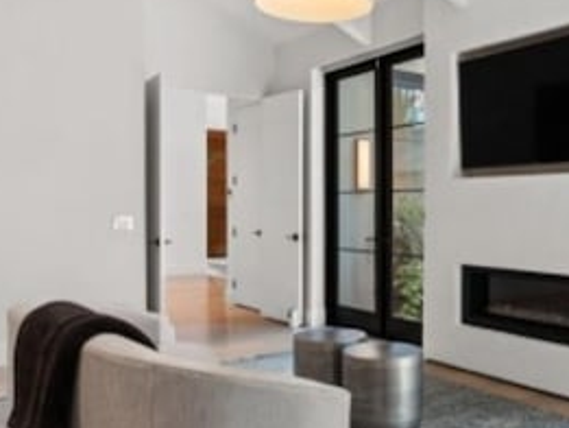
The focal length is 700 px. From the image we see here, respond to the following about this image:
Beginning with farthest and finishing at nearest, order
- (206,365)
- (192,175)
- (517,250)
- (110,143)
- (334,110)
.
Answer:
(192,175)
(334,110)
(110,143)
(517,250)
(206,365)

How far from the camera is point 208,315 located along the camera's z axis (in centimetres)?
755

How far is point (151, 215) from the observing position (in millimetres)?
6232

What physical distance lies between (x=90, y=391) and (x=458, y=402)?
2646 millimetres

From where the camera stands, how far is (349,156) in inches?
264

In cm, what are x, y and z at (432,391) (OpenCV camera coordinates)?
(95, 113, 429)

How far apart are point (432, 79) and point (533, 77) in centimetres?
96

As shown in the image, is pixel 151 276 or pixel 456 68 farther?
pixel 151 276

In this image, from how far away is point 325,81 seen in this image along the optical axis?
693 centimetres

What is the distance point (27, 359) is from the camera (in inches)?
91.1

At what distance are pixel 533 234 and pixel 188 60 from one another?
4.09 m

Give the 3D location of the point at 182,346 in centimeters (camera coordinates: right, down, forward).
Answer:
(-82, 111, 596)

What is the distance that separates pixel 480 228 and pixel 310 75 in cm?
286

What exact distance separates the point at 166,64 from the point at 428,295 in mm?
3482

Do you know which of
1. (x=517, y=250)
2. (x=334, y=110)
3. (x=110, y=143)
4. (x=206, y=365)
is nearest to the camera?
(x=206, y=365)

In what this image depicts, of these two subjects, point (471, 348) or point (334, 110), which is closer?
point (471, 348)

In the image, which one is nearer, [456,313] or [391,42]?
[456,313]

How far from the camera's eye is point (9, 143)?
545 centimetres

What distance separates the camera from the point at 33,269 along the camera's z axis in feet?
18.1

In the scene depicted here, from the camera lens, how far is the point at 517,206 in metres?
4.42

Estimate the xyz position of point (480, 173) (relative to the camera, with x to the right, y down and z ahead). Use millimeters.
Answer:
(1397, -284, 4773)

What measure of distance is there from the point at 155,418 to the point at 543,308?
3.22 meters

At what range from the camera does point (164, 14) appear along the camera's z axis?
6.95 metres
